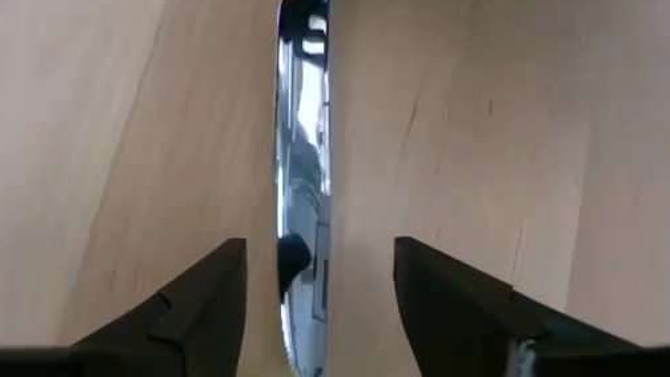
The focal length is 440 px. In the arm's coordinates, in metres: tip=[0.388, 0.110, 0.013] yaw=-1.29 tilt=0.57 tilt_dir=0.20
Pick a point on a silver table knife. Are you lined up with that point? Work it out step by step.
Silver table knife: at (303, 109)
Spot straight below the gripper: (318, 262)
Error right in the picture ≈ -0.004 m
Error up in the picture ≈ 0.040 m
Picture right, in the arm's axes = (cos(yaw), sin(yaw)) = (cos(-1.29), sin(-1.29)) = (0.277, -0.961)
Picture up, in the arm's axes = (-sin(yaw), cos(yaw)) = (0.961, 0.277)
Move = error right × picture right + error up × picture up = -0.004 × (0.277, -0.961) + 0.040 × (0.961, 0.277) = (0.037, 0.015) m
Goal = tip + move = (0.388, 0.110) + (0.037, 0.015) = (0.425, 0.125) m
Distance to move = √(0.037² + 0.015²) = 0.040 m
Lined up (within 0.02 m)? 0.040 ≥ 0.02, so no
